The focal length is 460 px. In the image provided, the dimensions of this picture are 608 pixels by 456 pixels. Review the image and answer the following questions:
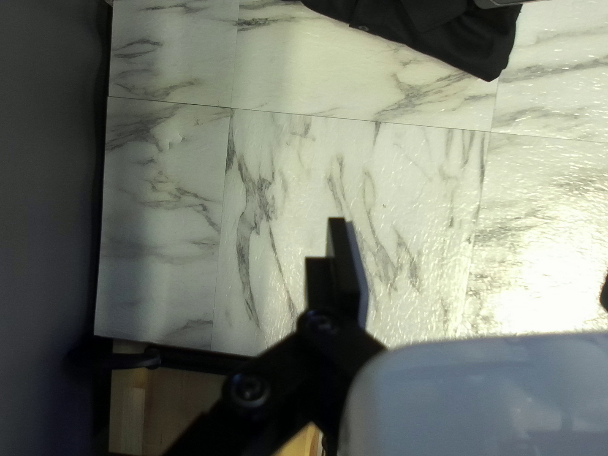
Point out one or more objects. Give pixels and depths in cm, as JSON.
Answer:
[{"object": "shirt", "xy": [443, 33], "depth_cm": 50.4}]

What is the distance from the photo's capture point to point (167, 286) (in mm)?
582

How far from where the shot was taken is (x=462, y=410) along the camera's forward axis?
66 millimetres

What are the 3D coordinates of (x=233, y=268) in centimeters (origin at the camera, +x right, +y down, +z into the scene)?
(-9.0, 5.2, 57.5)

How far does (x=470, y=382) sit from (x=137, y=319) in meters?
0.581

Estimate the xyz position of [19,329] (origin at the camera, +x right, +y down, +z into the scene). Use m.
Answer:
(-0.305, 0.108, 0.476)

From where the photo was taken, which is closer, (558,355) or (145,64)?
(558,355)

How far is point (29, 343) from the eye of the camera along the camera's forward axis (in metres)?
0.497

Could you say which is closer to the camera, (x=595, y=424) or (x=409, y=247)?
(x=595, y=424)

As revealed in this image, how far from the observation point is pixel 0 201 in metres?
0.432

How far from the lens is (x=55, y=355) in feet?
1.783

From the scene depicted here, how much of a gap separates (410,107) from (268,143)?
173mm

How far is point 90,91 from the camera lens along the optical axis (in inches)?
21.57

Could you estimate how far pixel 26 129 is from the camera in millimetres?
453

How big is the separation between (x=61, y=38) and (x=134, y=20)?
97 mm

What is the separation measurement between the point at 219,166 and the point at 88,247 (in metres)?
0.200

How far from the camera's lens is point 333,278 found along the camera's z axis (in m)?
0.114
